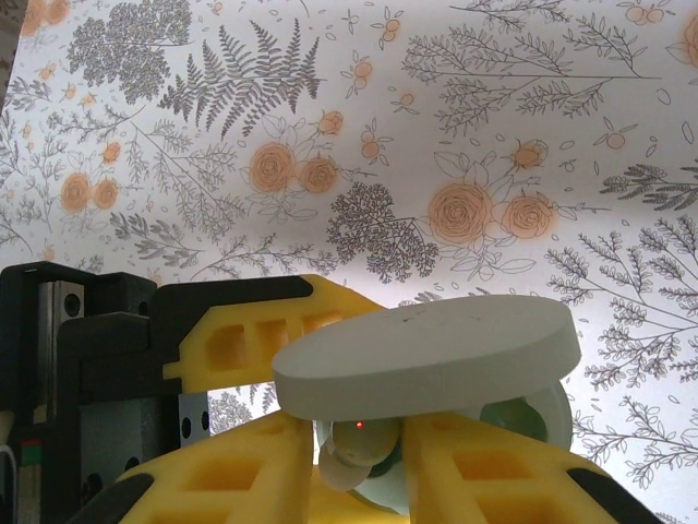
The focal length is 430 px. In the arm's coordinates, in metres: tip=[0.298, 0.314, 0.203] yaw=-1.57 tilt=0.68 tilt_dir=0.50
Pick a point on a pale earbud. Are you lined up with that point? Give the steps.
Pale earbud: at (369, 442)
Spot straight below the gripper: (357, 424)
Error right in the picture: about 0.005 m
Error up in the picture: about -0.002 m
Picture right, in the arm's axes = (cos(yaw), sin(yaw)) = (cos(-1.57), sin(-1.57)) = (0.001, -1.000)
Picture up, in the arm's axes = (-sin(yaw), cos(yaw)) = (1.000, 0.001)
Move = error right * picture right + error up * picture up = 0.005 * (0.001, -1.000) + (-0.002) * (1.000, 0.001) = (-0.002, -0.005) m
New position = tip + move = (0.298, 0.314) + (-0.002, -0.005) = (0.296, 0.309) m
Length of the move = sqrt((-0.002)^2 + (-0.005)^2) = 0.005 m
Lined up (within 0.02 m)? 0.005 < 0.02, so yes
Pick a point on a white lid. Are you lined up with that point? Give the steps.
White lid: at (425, 355)
Spot straight below the gripper: (357, 424)
Error right in the picture: about 0.019 m
Error up in the picture: about 0.016 m
Picture right, in the arm's axes = (cos(yaw), sin(yaw)) = (cos(-1.57), sin(-1.57)) = (0.001, -1.000)
Picture up, in the arm's axes = (-sin(yaw), cos(yaw)) = (1.000, 0.001)
Move = error right * picture right + error up * picture up = 0.019 * (0.001, -1.000) + 0.016 * (1.000, 0.001) = (0.016, -0.019) m
New position = tip + move = (0.298, 0.314) + (0.016, -0.019) = (0.314, 0.295) m
Length of the move = sqrt(0.016^2 + (-0.019)^2) = 0.025 m
Lined up (within 0.02 m)? 0.025 >= 0.02, so no
